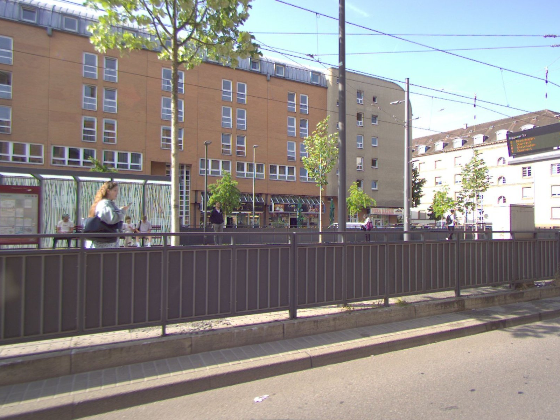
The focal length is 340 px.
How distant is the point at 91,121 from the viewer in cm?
3308

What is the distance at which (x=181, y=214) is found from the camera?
3535 centimetres

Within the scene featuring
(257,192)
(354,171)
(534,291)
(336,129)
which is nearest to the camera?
(336,129)

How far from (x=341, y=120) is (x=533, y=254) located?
4572 millimetres

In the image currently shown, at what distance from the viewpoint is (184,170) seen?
39.5m

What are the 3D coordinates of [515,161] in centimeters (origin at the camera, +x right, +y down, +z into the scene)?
(612, -122, 884)

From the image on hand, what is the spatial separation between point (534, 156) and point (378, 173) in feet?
122

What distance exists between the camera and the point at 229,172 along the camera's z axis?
121 ft

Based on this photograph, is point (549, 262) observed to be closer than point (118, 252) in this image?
No

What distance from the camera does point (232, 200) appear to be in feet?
95.8

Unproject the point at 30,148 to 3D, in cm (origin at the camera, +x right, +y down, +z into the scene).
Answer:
(-2409, -568, 3378)

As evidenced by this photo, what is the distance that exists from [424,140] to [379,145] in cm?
3375

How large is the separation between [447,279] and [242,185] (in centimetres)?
3293

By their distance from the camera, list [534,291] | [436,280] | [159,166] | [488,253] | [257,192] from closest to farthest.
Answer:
[436,280] → [488,253] → [534,291] → [159,166] → [257,192]

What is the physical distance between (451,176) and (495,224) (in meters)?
65.4

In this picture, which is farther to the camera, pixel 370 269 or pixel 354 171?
pixel 354 171

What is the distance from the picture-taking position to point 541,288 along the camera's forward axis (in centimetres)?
611

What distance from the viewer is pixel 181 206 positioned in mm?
37629

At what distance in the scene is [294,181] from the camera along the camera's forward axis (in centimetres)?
4002

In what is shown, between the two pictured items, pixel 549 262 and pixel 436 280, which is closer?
pixel 436 280

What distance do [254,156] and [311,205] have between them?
8573 mm

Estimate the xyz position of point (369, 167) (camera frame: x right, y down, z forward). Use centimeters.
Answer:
(1153, -530, 4407)

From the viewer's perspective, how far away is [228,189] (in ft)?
97.4
